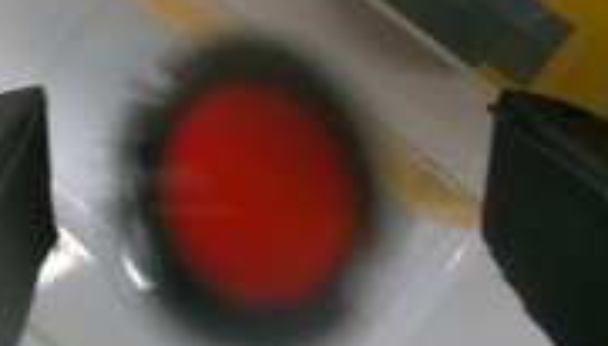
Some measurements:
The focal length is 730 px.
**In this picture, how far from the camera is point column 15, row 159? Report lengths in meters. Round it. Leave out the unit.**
0.08

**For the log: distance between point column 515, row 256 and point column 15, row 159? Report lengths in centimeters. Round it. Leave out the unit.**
7

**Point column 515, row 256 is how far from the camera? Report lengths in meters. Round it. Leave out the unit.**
0.10

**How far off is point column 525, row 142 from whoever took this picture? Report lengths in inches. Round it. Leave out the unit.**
4

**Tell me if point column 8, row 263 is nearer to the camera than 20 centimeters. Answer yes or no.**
Yes

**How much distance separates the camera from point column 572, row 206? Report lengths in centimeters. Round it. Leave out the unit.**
9

